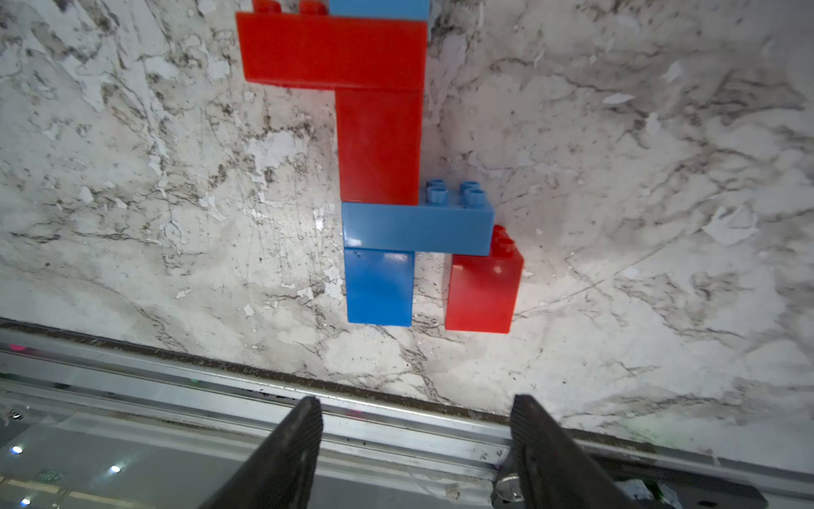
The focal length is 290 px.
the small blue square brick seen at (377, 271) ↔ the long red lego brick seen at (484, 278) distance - 4.8 cm
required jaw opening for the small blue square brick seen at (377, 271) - 2.9 cm
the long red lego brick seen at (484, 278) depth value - 12.8 cm
